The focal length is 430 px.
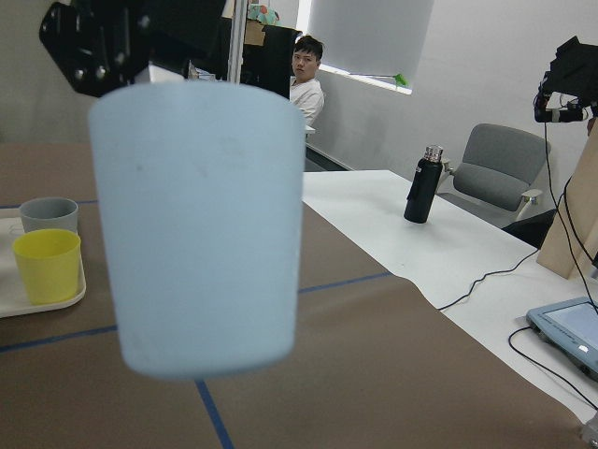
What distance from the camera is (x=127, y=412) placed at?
442 mm

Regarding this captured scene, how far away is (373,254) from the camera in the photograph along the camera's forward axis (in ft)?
3.531

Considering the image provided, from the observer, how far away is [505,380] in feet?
1.880

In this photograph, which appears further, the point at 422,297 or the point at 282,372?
the point at 422,297

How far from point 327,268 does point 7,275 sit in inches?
19.37

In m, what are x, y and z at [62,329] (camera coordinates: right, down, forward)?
(-0.295, 0.132, 0.535)

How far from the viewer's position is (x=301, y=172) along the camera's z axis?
206mm

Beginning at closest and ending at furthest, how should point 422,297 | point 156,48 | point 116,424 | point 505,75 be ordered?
point 156,48 < point 116,424 < point 422,297 < point 505,75

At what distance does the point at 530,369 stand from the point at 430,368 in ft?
1.039

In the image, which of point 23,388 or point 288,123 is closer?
point 288,123

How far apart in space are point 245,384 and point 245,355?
35.0 centimetres

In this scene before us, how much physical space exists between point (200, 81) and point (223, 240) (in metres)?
0.062

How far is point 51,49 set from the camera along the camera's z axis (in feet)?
0.821

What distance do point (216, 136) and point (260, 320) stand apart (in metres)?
0.078

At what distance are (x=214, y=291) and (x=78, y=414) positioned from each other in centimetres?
35.9

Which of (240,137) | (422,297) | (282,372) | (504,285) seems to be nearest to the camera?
(240,137)

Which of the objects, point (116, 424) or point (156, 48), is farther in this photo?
point (116, 424)

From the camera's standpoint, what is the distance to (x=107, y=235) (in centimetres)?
18.3

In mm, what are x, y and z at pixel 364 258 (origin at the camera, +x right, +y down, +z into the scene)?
(123, 68, 824)

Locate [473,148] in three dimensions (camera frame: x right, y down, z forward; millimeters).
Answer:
(1049, -453, 2618)

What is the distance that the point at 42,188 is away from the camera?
890 mm

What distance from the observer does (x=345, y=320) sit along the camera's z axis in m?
0.640

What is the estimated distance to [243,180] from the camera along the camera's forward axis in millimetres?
173
